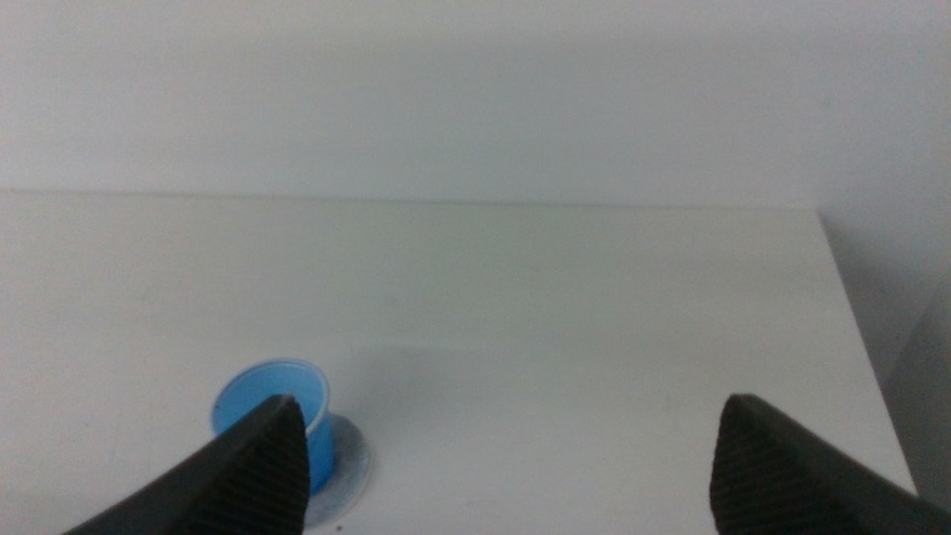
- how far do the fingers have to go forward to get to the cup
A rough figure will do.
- It's 278 mm.
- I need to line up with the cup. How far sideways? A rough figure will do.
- 129 mm left.
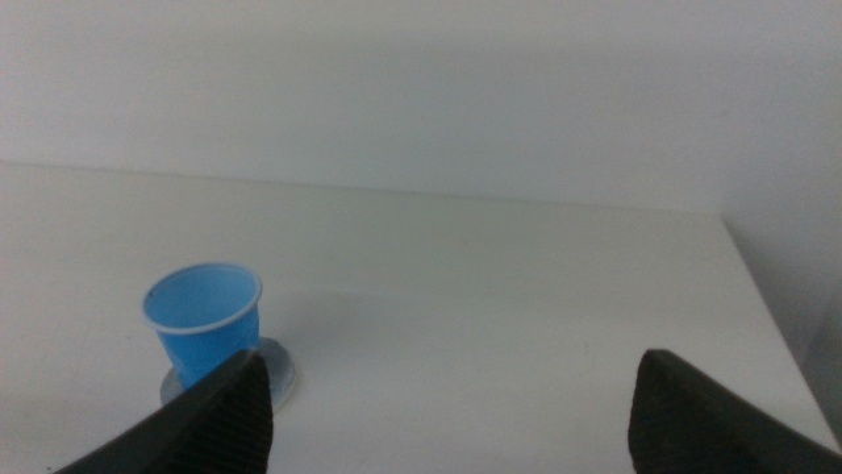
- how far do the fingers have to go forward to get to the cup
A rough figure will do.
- It's 246 mm.
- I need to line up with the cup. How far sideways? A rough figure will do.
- 150 mm left.
